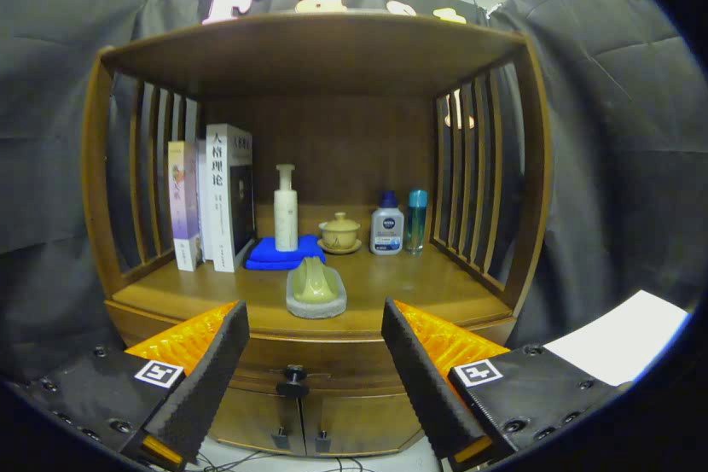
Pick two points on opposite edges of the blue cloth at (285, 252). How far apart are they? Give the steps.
Real size ≈ 12.8 cm
Opposite edges: (248, 255), (322, 251)
Size in pixels = √((322 − 248)² + (255 − 251)²) = 74 px
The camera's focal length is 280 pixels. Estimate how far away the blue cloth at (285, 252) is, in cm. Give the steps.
Depth = focal length × real size / size in pixels = 280 × 12.8 / 74 = 48.4 cm
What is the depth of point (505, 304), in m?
0.28
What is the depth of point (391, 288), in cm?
37.3
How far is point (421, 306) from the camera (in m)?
0.31
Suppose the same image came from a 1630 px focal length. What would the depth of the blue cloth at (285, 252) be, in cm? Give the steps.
Depth = focal length × real size / size in pixels = 1630 × 12.8 / 74 = 281.9 cm
